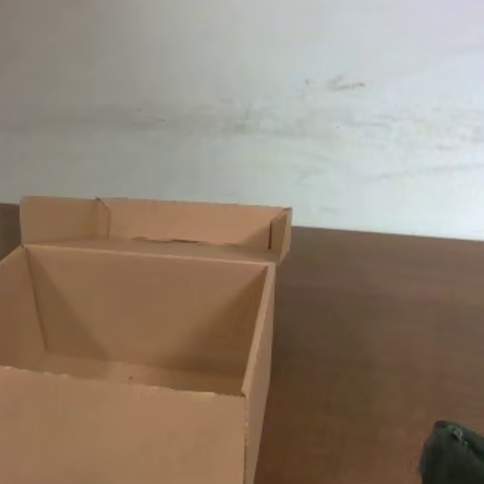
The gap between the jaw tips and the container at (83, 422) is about seven inches.
